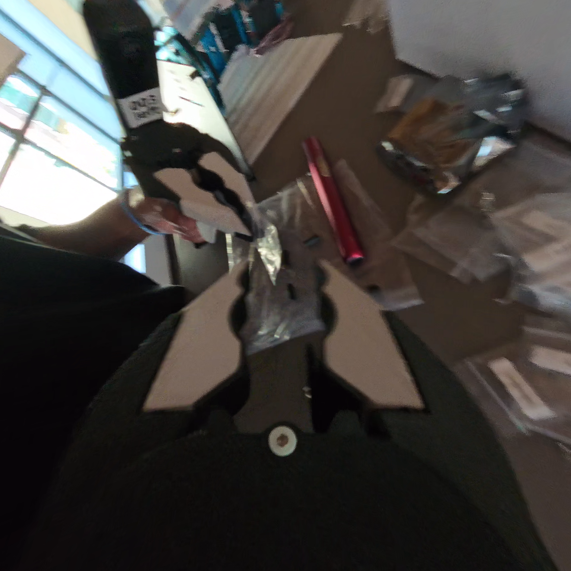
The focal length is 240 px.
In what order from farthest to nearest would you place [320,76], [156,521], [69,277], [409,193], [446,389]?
[320,76] → [69,277] → [409,193] → [446,389] → [156,521]

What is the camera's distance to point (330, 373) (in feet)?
0.230

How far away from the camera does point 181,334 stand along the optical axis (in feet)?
0.274

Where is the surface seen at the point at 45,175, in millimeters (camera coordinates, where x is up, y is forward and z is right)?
(992, 2196, -2166)

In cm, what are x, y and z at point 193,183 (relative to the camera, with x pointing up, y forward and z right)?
(8.6, 20.6, -7.8)

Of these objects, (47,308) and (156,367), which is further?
(47,308)

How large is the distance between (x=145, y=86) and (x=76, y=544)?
279 mm

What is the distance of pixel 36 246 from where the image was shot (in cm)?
24.9

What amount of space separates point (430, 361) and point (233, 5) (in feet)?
1.916

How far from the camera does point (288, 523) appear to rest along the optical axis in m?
0.041

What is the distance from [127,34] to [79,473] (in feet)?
0.820

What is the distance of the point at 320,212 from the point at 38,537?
0.831 feet

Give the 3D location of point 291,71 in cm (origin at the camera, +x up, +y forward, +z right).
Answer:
(31.5, 35.9, 1.0)

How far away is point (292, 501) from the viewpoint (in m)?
0.043

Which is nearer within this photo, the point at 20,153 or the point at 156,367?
the point at 156,367

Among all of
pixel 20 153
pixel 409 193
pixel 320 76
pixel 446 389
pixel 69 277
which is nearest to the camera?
pixel 446 389

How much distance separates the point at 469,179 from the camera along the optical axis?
184 mm

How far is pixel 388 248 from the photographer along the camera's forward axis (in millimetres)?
202

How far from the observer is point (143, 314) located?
0.281 metres

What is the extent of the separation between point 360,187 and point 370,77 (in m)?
0.149

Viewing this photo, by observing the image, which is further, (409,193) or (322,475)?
(409,193)

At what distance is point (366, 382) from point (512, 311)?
0.142 metres

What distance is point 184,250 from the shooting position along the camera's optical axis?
0.369 meters
